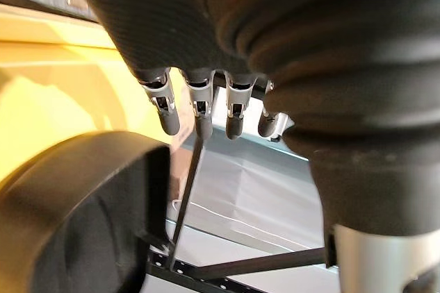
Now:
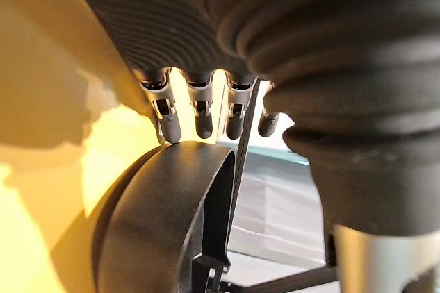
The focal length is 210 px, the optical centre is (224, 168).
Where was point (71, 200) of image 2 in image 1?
out of view
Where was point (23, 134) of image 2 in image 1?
out of view
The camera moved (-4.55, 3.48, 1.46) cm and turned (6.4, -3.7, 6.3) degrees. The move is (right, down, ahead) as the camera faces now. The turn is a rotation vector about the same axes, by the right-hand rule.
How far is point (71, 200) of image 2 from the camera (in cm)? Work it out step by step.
In image 1: out of view, so can't triangulate
Depth ≈ 7.8 cm
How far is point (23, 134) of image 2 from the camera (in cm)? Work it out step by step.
In image 1: out of view, so can't triangulate
Depth ≈ 5.5 cm
